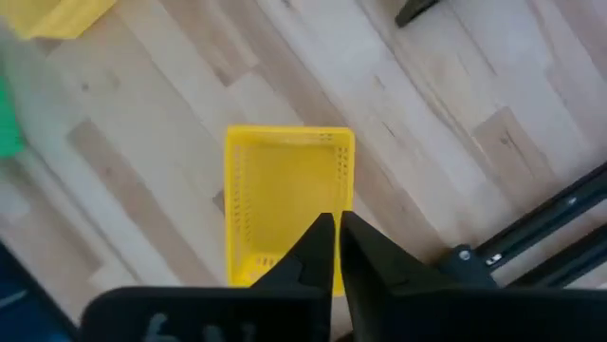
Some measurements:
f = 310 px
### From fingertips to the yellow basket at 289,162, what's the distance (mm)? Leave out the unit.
219

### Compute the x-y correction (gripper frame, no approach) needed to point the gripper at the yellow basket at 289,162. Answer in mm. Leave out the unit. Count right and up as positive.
(-30, -49)

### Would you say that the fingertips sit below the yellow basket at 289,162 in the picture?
yes

